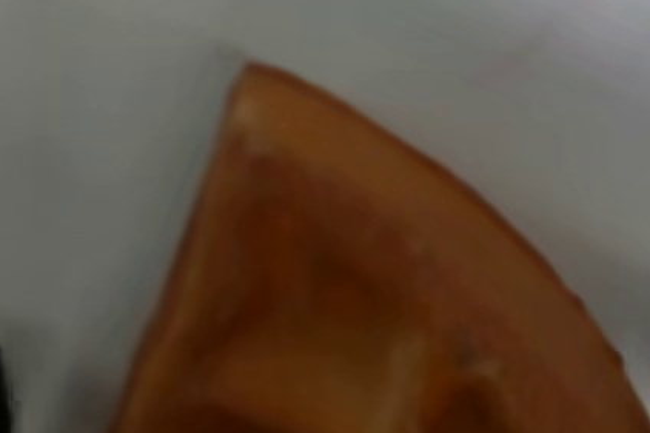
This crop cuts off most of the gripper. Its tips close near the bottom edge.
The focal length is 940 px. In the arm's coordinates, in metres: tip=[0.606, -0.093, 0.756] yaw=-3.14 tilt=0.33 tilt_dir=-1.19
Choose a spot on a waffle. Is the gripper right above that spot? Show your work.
Waffle: at (371, 379)
Going straight down, the gripper lands at: (378, 413)
Error right in the picture ~ 0.001 m
Error up in the picture ~ 0.011 m
Picture right, in the arm's axes = (cos(yaw), sin(yaw)) = (cos(-3.14), sin(-3.14)) = (-1.000, -0.002)
Picture up, in the arm's axes = (-sin(yaw), cos(yaw)) = (0.002, -1.000)
Move = error right * picture right + error up * picture up = 0.001 * (-1.000, -0.002) + 0.011 * (0.002, -1.000) = (-0.001, -0.011) m
New position = tip + move = (0.606, -0.093) + (-0.001, -0.011) = (0.605, -0.104) m
Length of the move = sqrt((-0.001)**2 + (-0.011)**2) = 0.011 m
Lined up (within 0.02 m)? 0.011 < 0.02, so yes
